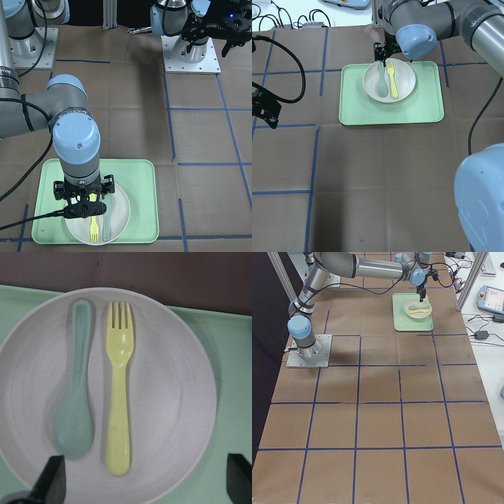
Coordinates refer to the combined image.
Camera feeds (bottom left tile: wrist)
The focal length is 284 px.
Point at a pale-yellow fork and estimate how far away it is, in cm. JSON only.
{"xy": [120, 391], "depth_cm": 26.2}
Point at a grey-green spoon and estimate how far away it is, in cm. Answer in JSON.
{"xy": [76, 397], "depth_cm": 26.3}
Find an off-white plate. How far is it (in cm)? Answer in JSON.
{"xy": [171, 397], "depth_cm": 27.2}
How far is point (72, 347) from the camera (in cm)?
26.3
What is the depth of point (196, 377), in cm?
26.1
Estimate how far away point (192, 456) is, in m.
0.26
